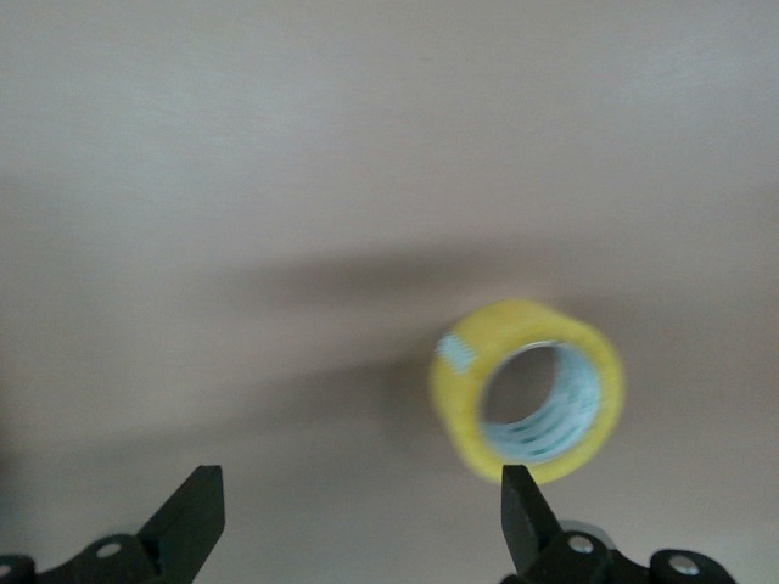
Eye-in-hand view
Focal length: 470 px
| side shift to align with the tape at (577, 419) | right by 5.1 inches |
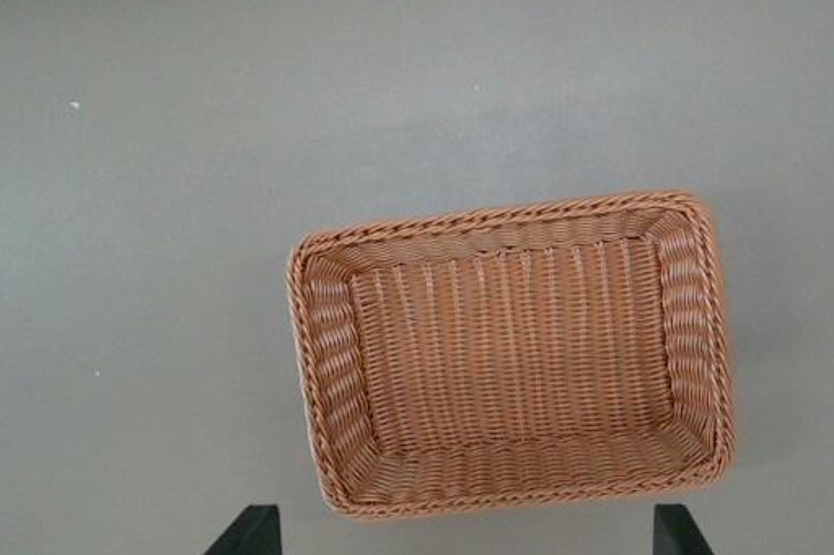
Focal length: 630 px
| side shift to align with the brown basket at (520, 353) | right by 0.8 inches |
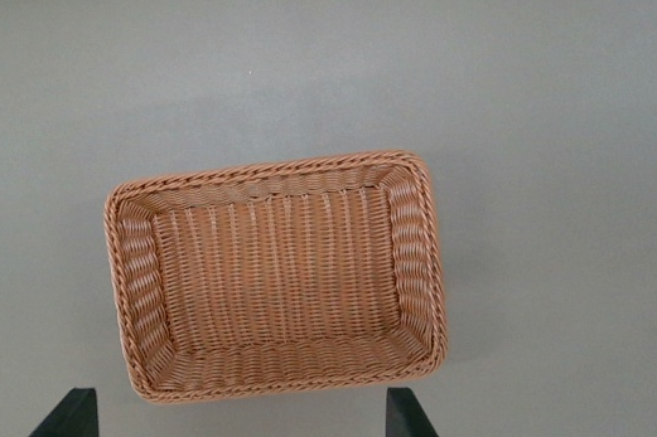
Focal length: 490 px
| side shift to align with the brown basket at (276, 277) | right by 0.5 inches |
